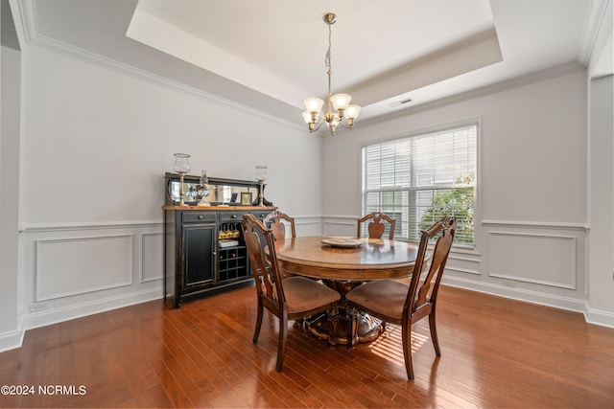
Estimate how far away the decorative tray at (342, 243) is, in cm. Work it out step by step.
Endpoints: (321, 241), (362, 243)
Real span ~ 38.6 cm
Span in the image = sqrt((362 - 321)**2 + (243 - 241)**2) = 41 px
Focal length ~ 260 px
Depth = focal length * real span / span in the image = 260 * 38.6 / 41 = 244.8 cm
